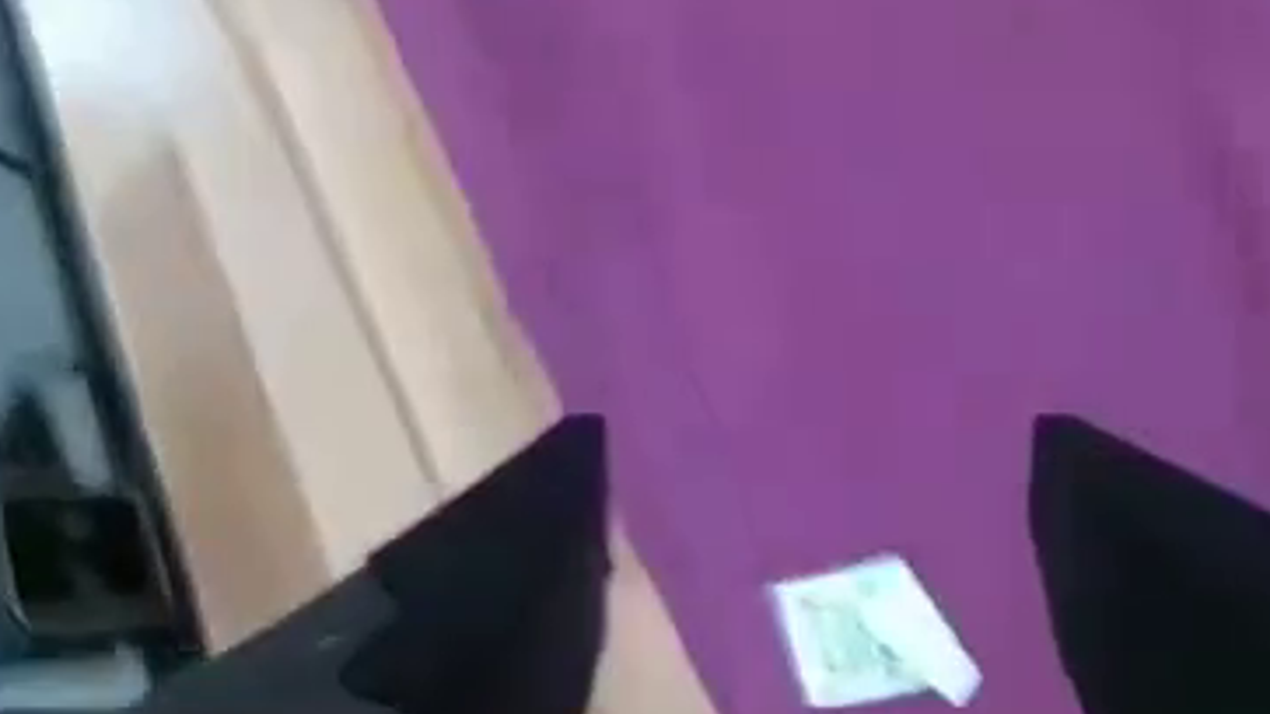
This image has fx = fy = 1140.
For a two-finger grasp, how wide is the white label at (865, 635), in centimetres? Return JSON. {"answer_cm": 3.5}
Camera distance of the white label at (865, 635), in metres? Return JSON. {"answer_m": 0.234}
